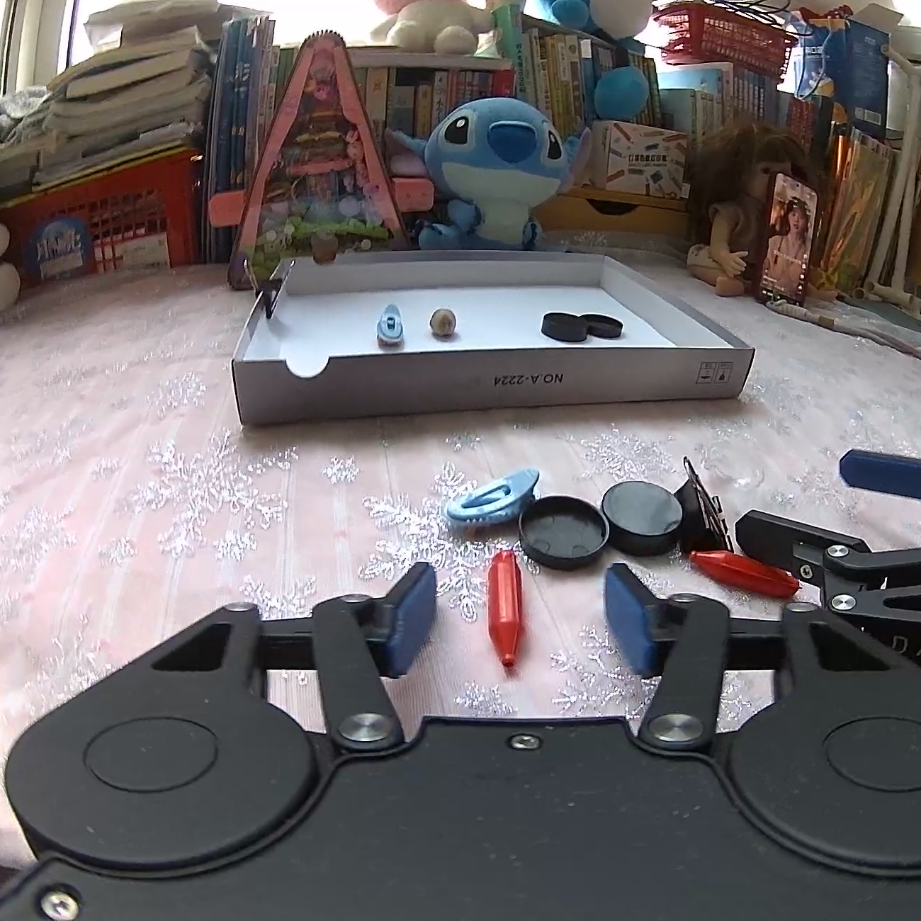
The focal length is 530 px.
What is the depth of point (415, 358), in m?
0.245
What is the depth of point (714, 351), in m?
0.299
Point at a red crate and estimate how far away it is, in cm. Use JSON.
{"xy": [706, 33], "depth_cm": 55.7}
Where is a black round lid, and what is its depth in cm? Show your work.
Position in the image: (564, 532)
Edge pixels: (519, 528), (607, 537)
Span in pixels = √((607 − 519)² + (537 − 528)²) = 88 px
Physical span ≈ 3.3 cm
Distance = focal length × physical span / span in pixels = 530 × 3.3 / 88 = 19.9 cm
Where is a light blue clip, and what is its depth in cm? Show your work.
Position in the image: (498, 503)
Edge pixels: (451, 522), (535, 486)
Span in pixels = √((535 − 451)² + (522 − 486)²) = 91 px
Physical span ≈ 3.4 cm
Distance = focal length × physical span / span in pixels = 530 × 3.4 / 91 = 19.8 cm
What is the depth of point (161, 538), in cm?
16.8
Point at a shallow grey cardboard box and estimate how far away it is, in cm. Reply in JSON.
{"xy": [695, 369], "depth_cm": 30.2}
